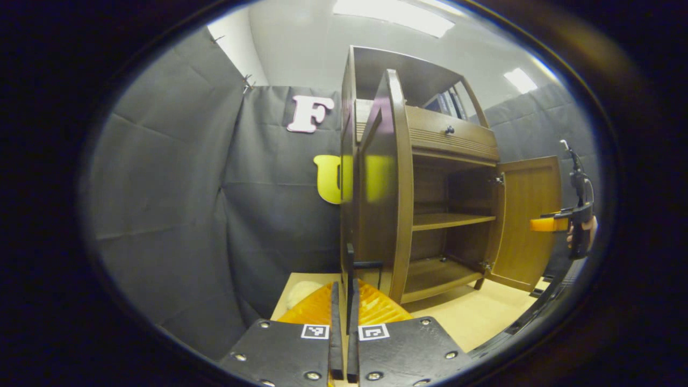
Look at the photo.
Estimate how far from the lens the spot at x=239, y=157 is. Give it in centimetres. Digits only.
88.6
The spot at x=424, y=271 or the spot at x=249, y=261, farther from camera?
spot at x=249, y=261
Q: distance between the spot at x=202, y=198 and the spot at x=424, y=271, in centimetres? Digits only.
109.4
